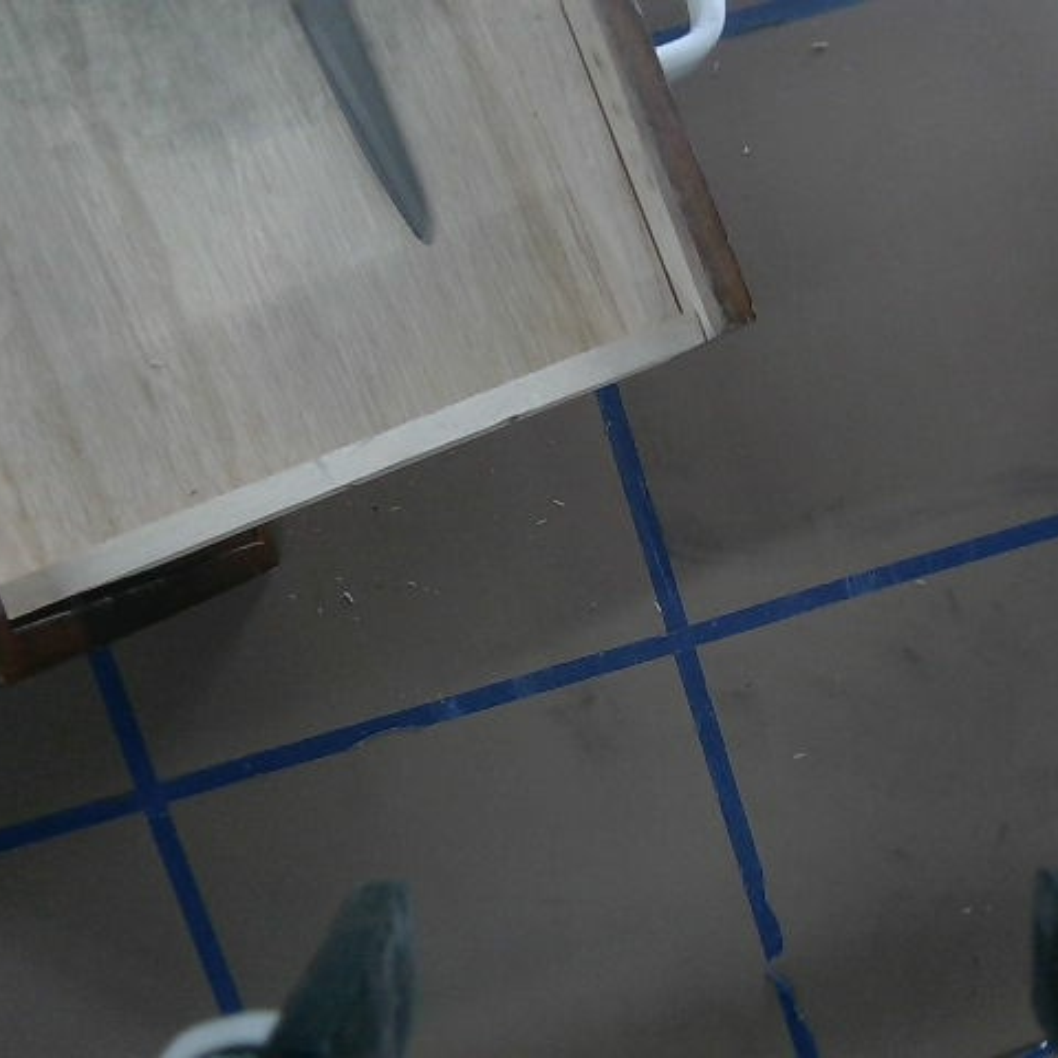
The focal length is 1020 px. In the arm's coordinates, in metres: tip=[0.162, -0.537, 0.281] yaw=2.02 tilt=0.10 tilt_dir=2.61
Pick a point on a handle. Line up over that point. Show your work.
Handle: pixel (686, 49)
Where the gripper would land: (620, 633)
Offset right in the picture ≈ 0.016 m
Offset up in the picture ≈ 0.190 m
Picture right, in the arm's axes = (cos(yaw), sin(yaw)) = (cos(2.02), sin(2.02)) = (-0.434, 0.901)
Picture up, in the arm's axes = (-sin(yaw), cos(yaw)) = (-0.901, -0.434)
Move = offset right × picture right + offset up × picture up = 0.016 × (-0.434, 0.901) + 0.190 × (-0.901, -0.434) = (-0.178, -0.068) m
Goal = tip + move = (0.162, -0.537) + (-0.178, -0.068) = (-0.016, -0.605) m
Distance to move = √((-0.178)² + (-0.068)²) = 0.191 m
Lined up before the move (within 0.02 m)? 0.191 ≥ 0.02, so no
